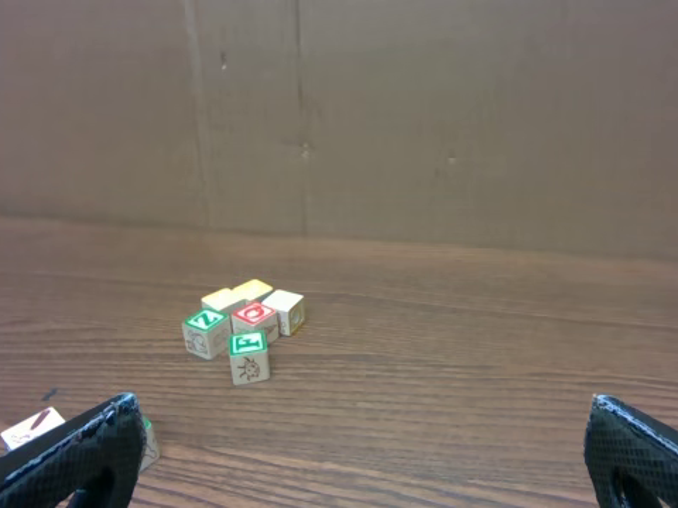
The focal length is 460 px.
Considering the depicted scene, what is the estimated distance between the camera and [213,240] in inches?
25.93

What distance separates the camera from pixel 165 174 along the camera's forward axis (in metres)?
0.676

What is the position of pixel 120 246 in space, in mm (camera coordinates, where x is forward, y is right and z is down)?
(642, -299, -11)

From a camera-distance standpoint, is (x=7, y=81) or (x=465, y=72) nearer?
(x=465, y=72)

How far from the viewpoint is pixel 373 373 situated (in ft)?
1.282

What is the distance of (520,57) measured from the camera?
0.525m

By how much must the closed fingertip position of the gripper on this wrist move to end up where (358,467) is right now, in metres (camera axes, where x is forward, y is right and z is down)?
(0.210, 0.008, 0.108)

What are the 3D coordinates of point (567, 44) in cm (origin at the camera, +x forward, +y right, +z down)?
(51.0, 26.3, -24.1)

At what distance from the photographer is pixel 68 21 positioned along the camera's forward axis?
0.613m

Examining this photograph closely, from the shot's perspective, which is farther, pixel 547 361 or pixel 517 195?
pixel 517 195

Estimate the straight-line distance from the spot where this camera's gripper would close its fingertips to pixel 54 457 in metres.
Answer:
0.053

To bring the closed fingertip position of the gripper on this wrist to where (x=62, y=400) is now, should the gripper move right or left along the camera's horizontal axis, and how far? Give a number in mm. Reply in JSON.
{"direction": "left", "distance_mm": 221}

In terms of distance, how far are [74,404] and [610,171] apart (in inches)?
24.34

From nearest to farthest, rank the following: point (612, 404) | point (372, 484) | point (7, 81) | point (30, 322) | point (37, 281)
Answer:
point (612, 404), point (372, 484), point (30, 322), point (37, 281), point (7, 81)

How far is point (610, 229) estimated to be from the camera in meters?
0.580

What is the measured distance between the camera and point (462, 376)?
0.384 meters

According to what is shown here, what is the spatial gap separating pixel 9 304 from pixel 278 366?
0.324 m

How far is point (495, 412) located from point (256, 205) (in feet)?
1.460

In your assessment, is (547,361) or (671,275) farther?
(671,275)

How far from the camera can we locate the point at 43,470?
0.225ft

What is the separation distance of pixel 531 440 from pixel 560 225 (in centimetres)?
35.8

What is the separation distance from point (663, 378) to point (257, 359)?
1.121ft

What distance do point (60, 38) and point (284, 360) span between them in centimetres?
54.7

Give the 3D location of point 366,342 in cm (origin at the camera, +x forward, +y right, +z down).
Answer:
(43.1, 2.6, 8.3)

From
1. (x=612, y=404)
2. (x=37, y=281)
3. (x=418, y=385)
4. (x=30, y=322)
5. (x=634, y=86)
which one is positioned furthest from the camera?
(x=37, y=281)

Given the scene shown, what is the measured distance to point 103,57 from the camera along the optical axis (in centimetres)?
62.3

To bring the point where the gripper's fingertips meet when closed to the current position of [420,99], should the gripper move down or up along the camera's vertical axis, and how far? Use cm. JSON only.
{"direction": "up", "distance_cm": 22.8}
